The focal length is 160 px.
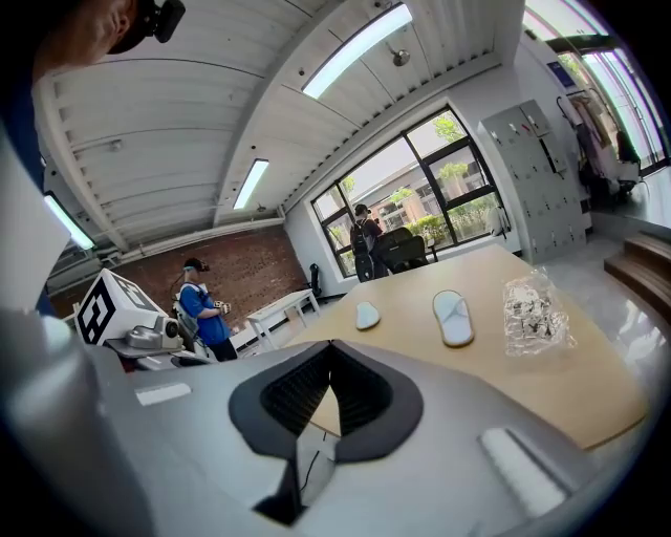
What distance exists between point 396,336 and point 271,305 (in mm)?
1848

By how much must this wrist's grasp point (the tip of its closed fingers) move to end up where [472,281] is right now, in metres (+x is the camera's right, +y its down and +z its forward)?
(0.523, 0.014, 0.368)

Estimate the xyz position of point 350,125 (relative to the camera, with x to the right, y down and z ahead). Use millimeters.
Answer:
(268, -2190, 2018)

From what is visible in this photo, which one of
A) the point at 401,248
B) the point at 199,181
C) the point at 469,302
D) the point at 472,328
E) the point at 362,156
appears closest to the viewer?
the point at 472,328

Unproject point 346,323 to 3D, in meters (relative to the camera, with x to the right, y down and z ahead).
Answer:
(0.055, 0.261, 0.660)

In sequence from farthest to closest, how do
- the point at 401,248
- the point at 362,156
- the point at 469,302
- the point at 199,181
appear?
the point at 362,156, the point at 199,181, the point at 401,248, the point at 469,302

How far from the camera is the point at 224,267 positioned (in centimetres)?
304.2

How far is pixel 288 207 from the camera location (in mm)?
3874

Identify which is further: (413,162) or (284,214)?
(284,214)

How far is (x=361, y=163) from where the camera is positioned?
2.78 meters

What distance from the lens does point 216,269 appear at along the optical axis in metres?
2.91

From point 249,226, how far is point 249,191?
4.538ft

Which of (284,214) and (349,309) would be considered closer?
(349,309)

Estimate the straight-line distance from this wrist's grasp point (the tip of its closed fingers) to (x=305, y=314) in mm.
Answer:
3748

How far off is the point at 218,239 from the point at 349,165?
3214mm

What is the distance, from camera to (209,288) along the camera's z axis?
2709mm

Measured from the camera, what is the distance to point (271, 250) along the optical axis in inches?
154.39

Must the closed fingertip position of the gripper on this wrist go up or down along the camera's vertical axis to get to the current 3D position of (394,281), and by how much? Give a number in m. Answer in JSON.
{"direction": "down", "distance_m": 0.057}

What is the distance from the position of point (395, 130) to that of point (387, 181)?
0.92 metres

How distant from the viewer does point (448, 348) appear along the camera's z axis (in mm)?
282

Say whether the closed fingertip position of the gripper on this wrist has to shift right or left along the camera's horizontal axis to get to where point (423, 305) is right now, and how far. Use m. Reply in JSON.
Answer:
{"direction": "right", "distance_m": 0.328}

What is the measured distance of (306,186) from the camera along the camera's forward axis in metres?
3.29

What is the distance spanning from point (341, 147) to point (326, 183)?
85.0 centimetres

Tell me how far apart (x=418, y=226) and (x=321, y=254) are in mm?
2277

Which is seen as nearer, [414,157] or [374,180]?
[414,157]

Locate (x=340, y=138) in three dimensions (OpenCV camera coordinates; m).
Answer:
(0.110, -2.131, 2.284)

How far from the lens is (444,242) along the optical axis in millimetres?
2418
